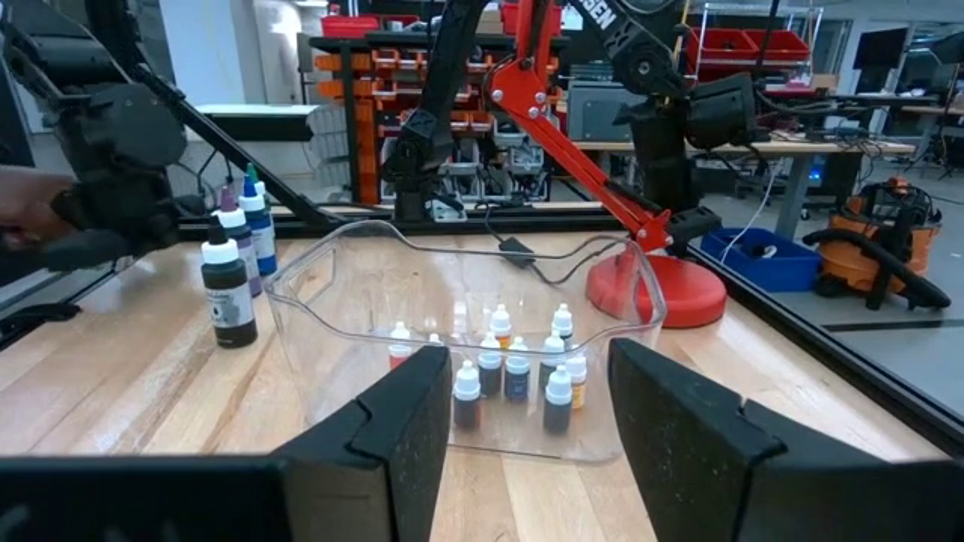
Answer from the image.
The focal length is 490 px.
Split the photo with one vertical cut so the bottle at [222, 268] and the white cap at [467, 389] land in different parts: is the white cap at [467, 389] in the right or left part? right
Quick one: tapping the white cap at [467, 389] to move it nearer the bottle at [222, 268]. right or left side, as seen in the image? right
